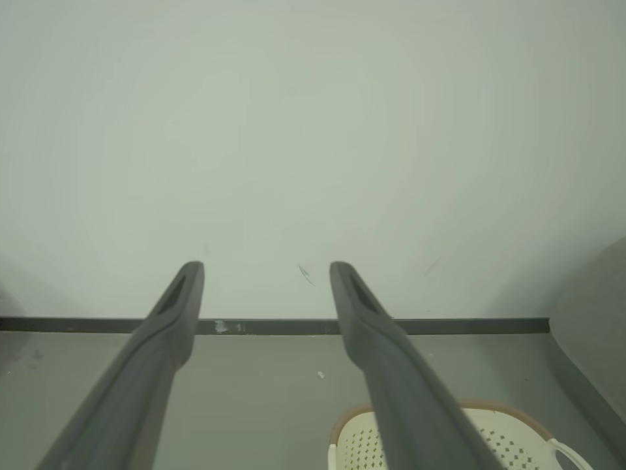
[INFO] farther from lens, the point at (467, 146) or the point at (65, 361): the point at (65, 361)
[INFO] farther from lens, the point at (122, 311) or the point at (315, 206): the point at (122, 311)
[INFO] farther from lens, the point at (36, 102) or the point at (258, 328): the point at (258, 328)
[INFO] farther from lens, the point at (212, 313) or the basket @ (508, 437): the point at (212, 313)
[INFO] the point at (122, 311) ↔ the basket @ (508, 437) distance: 78.3 cm
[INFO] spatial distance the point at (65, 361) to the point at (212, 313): 35.2 cm
